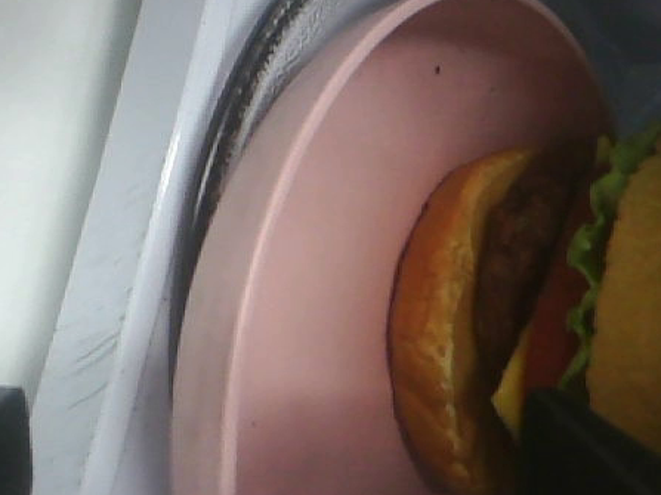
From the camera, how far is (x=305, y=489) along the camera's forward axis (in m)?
0.20

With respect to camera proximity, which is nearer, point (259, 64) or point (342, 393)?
point (259, 64)

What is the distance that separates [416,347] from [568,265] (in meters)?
0.05

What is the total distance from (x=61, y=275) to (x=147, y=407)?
5.2cm

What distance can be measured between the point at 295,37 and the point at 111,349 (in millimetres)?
85

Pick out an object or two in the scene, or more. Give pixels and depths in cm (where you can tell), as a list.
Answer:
- ridged glass turntable (263, 70)
- round pink plate (308, 362): 19.9 cm

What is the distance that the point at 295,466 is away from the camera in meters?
0.20

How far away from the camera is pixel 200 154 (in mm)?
161

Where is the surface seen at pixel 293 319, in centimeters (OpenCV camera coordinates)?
(-1.0, 1.9, 19.3)

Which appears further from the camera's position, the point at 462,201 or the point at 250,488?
the point at 462,201

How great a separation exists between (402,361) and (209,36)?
4.11 inches

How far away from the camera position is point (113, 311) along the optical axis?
0.15 m

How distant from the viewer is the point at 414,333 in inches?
8.12

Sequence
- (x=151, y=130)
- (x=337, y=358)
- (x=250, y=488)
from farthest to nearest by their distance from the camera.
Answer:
(x=337, y=358) → (x=250, y=488) → (x=151, y=130)

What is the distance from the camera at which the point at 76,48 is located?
188mm

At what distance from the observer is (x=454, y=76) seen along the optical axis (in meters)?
0.23

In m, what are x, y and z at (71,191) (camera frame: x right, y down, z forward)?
(-0.068, -0.015, 0.191)

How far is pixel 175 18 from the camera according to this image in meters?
0.16
